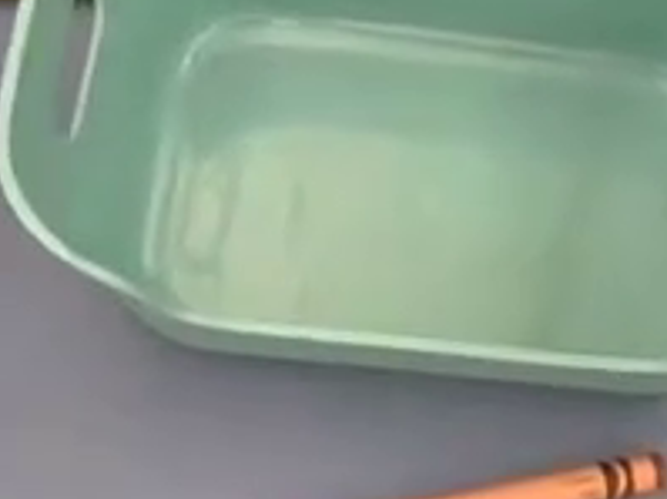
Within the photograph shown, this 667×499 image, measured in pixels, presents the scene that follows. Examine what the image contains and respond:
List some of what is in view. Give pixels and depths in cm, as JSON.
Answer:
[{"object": "teal tray", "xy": [434, 115], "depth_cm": 26.3}]

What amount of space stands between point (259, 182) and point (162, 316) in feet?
0.184

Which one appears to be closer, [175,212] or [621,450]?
[621,450]

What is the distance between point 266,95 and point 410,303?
0.061 metres

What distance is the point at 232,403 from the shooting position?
0.238 meters

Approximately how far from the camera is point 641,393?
0.773 feet

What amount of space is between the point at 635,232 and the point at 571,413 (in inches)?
1.84

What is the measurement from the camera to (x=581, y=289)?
0.244 meters

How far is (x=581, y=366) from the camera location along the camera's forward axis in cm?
19.7

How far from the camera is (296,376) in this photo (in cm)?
24.0

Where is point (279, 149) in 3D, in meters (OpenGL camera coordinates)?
(-0.011, 0.022, -0.260)

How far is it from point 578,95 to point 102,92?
0.109 m

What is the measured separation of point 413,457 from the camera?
0.232 m

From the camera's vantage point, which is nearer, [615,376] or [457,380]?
[615,376]

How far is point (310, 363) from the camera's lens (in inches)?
9.49

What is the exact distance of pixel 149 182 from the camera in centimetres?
25.4

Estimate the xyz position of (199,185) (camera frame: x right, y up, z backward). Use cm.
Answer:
(-2.9, 1.4, -25.7)
